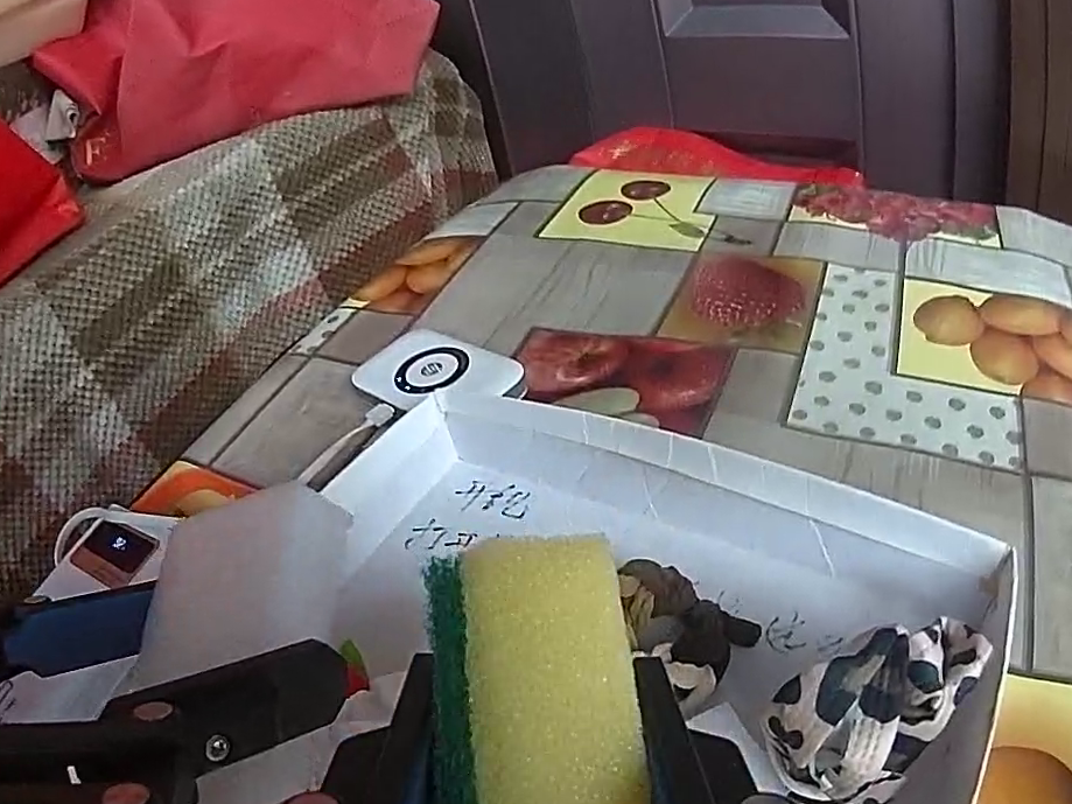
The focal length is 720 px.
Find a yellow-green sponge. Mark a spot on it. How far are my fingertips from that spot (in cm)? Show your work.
Where the fingertips would meet: at (541, 687), depth ≈ 12.9 cm
Yellow-green sponge: at (539, 750), depth ≈ 8.2 cm
Forward = object depth - fingertip depth = 8.2 - 12.9 = -4.7 cm
Right of the fingertips ≈ -0.1 cm
Down from the fingertips ≈ -0.5 cm
Total distance = sqrt(forward^2 + right^2 + down^2) = sqrt((-4.7)^2 + (-0.1)^2 + (-0.5)^2) = 4.7 cm
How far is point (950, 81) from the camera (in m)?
0.54
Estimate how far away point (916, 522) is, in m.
0.22
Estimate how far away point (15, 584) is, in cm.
41.3
